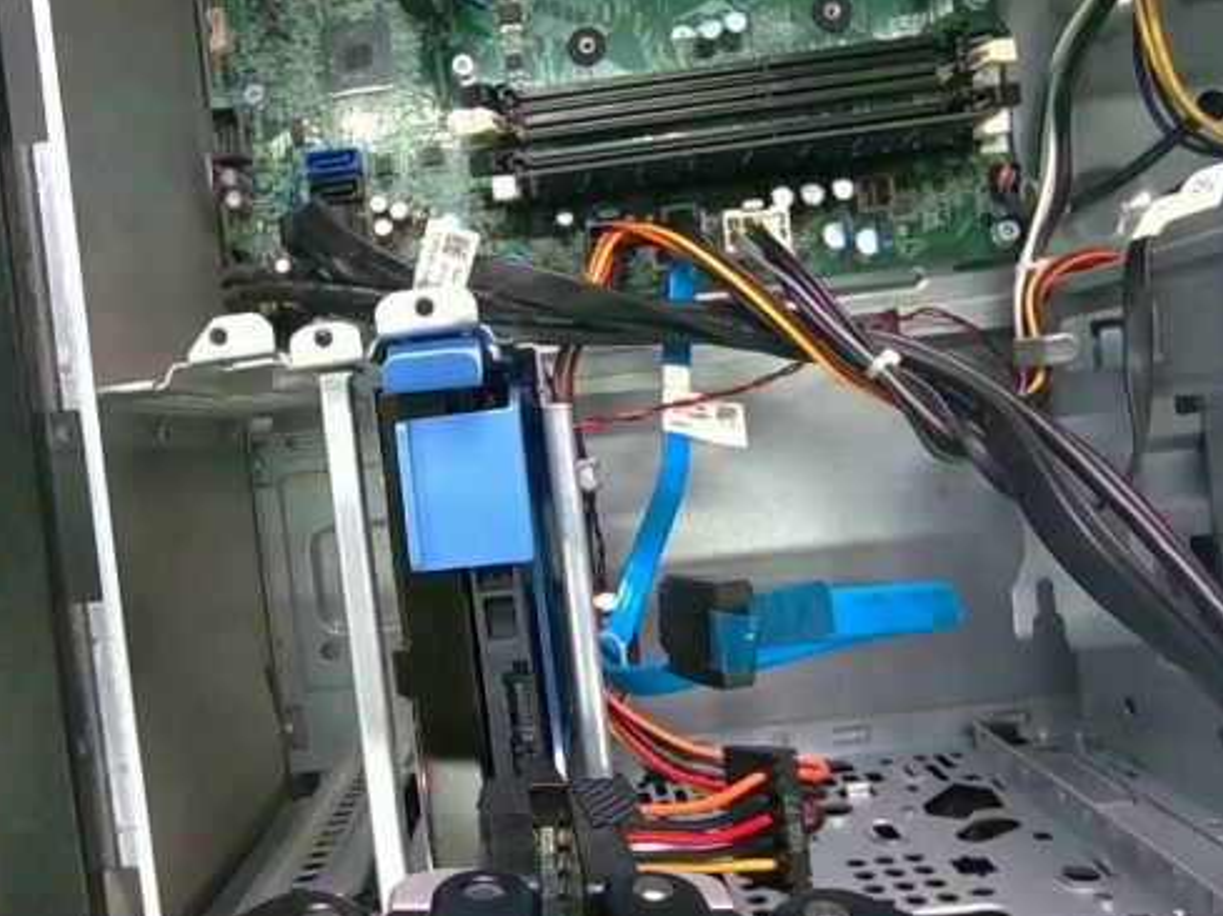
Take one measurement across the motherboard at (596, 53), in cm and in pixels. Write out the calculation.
Real size ≈ 23.9 cm
Edge pixels: (206, 53), (1009, 53)
Size in the image = 1009 − 206 = 803 px
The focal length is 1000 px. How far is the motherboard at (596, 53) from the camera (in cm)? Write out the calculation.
Distance from the camera = focal length × real size ÷ size in the image = 1000 × 23.9 ÷ 803 = 29.8 cm
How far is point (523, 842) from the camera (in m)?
0.137
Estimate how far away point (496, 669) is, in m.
0.174
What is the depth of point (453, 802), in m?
0.174
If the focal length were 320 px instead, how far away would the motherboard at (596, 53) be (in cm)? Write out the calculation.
Distance from the camera = focal length × real size ÷ size in the image = 320 × 23.9 ÷ 803 = 9.5 cm
